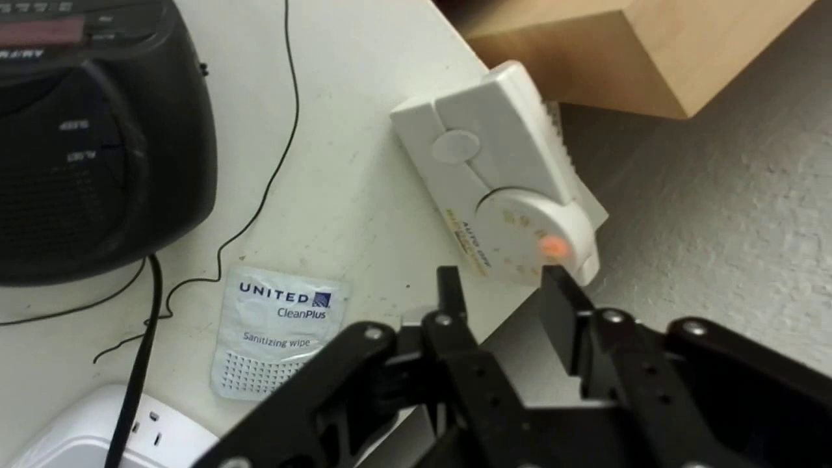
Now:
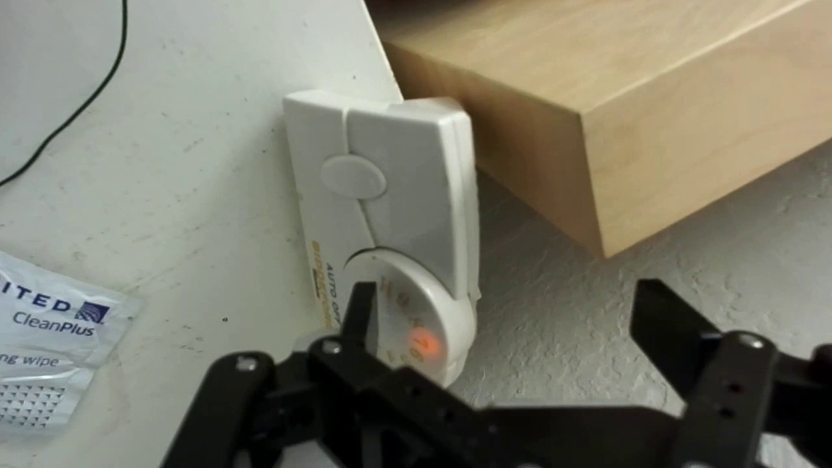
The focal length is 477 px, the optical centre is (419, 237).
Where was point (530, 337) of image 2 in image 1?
[673, 242]
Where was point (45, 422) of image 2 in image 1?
hidden
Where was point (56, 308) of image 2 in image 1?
[300, 301]
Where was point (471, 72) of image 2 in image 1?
[534, 25]
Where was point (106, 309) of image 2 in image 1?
[329, 295]
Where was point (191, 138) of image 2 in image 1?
[350, 154]
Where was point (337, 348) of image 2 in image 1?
on the gripper
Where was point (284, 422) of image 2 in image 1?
on the gripper
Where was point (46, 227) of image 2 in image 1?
[280, 245]
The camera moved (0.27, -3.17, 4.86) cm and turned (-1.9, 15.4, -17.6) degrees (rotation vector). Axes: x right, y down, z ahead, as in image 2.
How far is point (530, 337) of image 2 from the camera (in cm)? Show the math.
Match in image 1: (673, 242)
Lens distortion: small
Without the rotation = (673, 242) rotated by (1.9, -15.4, 17.6) degrees = (518, 277)
Shift in y = 277 − 337 = -60 px
Pixels from centre = 277 − 237 = 40 px
Depth = (focal length × move down − pixels from centre × move ahead) ÷ shift = (477 × (-3.17) − 40 × 4.86) ÷ (-60) = (-1512.09 − 194.4) ÷ (-60) = -1706.49 ÷ (-60) = 28.4 cm
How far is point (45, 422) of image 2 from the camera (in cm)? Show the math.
Match in image 1: hidden, so can't triangulate
Depth by eye ≈ 20.0 cm
